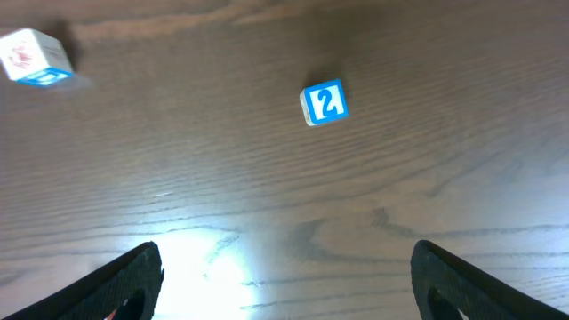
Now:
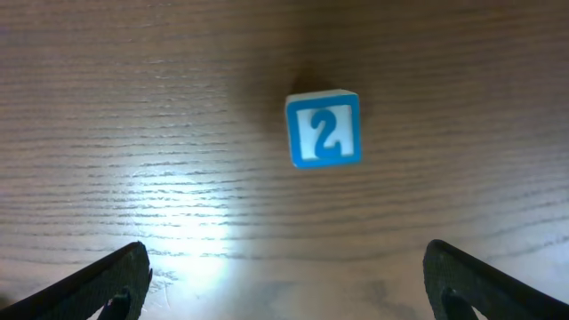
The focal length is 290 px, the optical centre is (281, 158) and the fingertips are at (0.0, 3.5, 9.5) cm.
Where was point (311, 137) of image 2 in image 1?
[319, 106]
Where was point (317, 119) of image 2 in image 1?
[321, 95]
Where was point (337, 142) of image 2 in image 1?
[334, 107]
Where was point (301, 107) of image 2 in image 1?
[312, 90]
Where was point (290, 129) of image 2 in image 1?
[307, 103]
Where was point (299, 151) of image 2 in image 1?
[314, 115]
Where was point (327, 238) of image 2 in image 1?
[339, 182]
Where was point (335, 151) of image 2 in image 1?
[334, 112]
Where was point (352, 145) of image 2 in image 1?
[342, 107]
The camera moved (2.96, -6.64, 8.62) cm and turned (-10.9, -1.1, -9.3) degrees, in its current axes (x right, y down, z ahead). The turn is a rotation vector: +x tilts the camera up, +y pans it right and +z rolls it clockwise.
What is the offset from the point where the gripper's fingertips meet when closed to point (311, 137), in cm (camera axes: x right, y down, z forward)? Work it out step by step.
Same point in image 1: (319, 106)
Lens distortion: small
Without the rotation = (319, 106) rotated by (10.9, 1.1, 9.3) degrees = (340, 54)
Disparity in y = 54 - 137 = -83 px
Pixels from centre = 54 - 158 = -104 px
Depth = (focal length * move down - pixels from centre * move ahead) / disparity = (290 * (-6.64) - (-104) * 8.62) / (-83) = (-1925.6 - (-896.48)) / (-83) = -1029.12 / (-83) = 12.4 cm
Right of the camera = (x - centre x) * depth / focal length = (311 - 281) * 12.4 / 290 = 1.3 cm
Down from the camera = (y - centre y) * depth / focal length = (137 - 158) * 12.4 / 290 = -0.9 cm
Offset = (right, down, depth) - fingertips = (1.3, -0.9, 12.4) - (0.0, 3.5, 9.5) = (1.3, -4.4, 2.9) cm
Between the fingers? no
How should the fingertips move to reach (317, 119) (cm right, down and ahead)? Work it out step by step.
Same point in image 1: (321, 95)
Lens distortion: small
Without the rotation = (321, 95) rotated by (10.9, 1.1, 9.3) degrees = (344, 42)
Disparity in y = 42 - 119 = -77 px
Pixels from centre = 42 - 158 = -116 px
Depth = (focal length * move down - pixels from centre * move ahead) / disparity = (290 * (-6.64) - (-116) * 8.62) / (-77) = (-1925.6 - (-999.92)) / (-77) = -925.68 / (-77) = 12.0 cm
Right of the camera = (x - centre x) * depth / focal length = (317 - 281) * 12.0 / 290 = 1.5 cm
Down from the camera = (y - centre y) * depth / focal length = (119 - 158) * 12.0 / 290 = -1.6 cm
Offset = (right, down, depth) - fingertips = (1.5, -1.6, 12.0) - (0.0, 3.5, 9.5) = (1.5, -5.1, 2.5) cm
Between the fingers? no
